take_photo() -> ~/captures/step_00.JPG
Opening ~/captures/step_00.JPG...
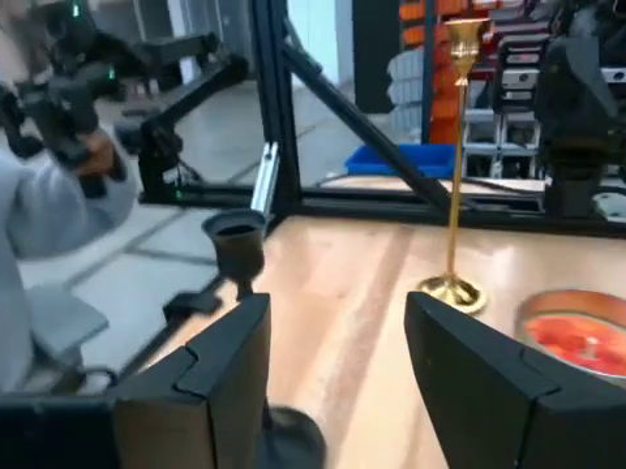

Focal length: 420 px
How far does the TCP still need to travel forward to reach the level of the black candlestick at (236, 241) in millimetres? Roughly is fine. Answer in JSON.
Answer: {"result_mm": 89}
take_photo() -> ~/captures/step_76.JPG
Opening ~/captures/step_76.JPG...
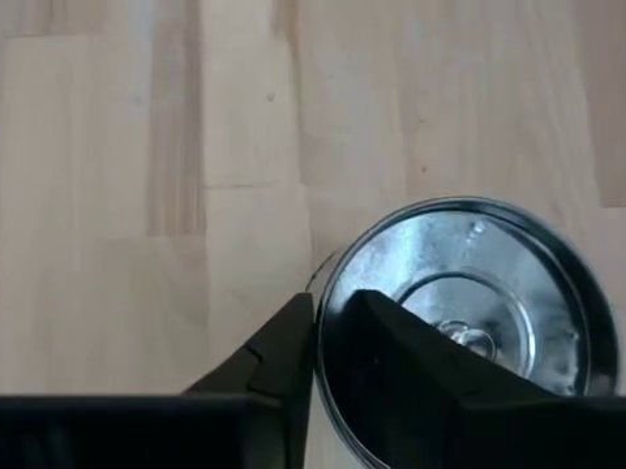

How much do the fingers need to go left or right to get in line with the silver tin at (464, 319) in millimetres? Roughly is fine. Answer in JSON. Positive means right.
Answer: {"right_mm": 31}
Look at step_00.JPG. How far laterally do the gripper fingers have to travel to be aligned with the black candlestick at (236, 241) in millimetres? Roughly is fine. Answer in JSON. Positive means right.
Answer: {"right_mm": -38}
